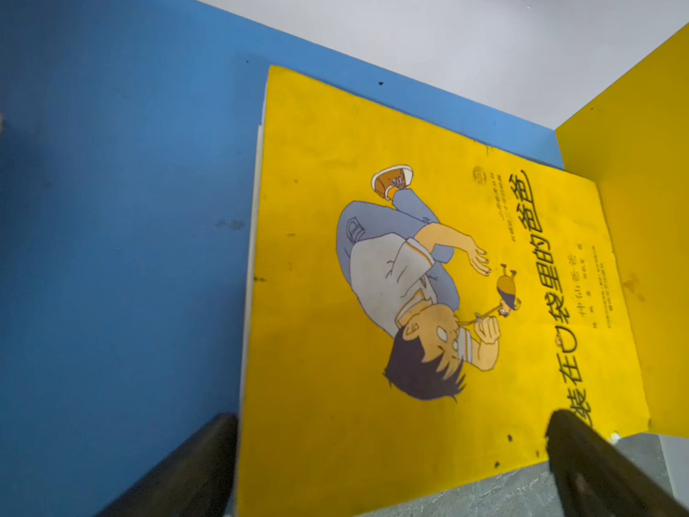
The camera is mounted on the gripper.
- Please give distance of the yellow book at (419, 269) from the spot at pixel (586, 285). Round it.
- roughly 0.11 m
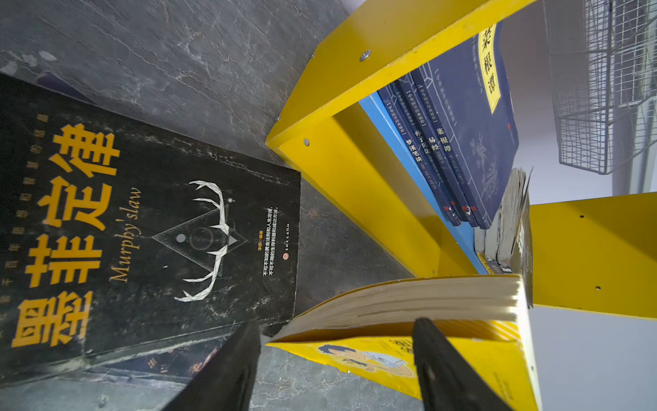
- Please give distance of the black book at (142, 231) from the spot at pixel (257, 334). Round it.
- roughly 0.12 m
